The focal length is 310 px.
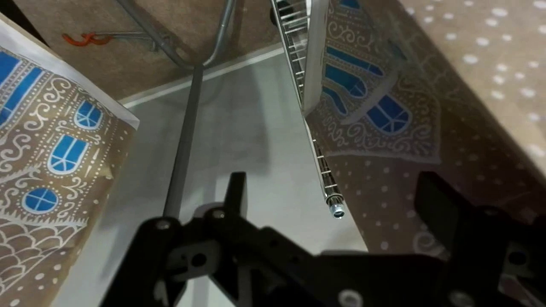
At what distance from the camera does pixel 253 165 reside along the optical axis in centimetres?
81.0

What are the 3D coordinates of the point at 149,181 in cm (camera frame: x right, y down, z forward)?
(-37.1, 7.8, 92.9)

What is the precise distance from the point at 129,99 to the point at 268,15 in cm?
71.9

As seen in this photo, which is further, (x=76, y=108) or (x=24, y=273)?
(x=76, y=108)

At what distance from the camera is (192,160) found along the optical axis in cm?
91.7

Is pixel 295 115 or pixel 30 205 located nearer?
pixel 30 205

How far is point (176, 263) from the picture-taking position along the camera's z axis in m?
0.108

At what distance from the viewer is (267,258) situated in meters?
0.085

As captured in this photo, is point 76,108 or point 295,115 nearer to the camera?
point 76,108

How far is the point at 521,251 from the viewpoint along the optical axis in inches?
4.43

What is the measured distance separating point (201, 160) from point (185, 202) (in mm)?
157

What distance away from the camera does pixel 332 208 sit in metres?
0.442

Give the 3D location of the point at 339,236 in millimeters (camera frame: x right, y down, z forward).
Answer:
(119, 151, 575)

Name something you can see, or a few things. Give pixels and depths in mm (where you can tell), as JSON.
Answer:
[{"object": "red hook", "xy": [88, 39], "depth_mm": 1251}, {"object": "grey pole", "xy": [185, 145], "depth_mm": 706}, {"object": "blue-windowed brown paper bag", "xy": [64, 179], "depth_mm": 237}, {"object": "wire rack", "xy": [297, 53]}, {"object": "white-dotted bag", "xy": [401, 142]}]

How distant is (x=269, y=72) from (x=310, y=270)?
1.143 m

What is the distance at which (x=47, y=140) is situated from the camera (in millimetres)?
239

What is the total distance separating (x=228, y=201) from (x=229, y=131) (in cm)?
85.5

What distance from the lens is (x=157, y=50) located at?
1.298 m
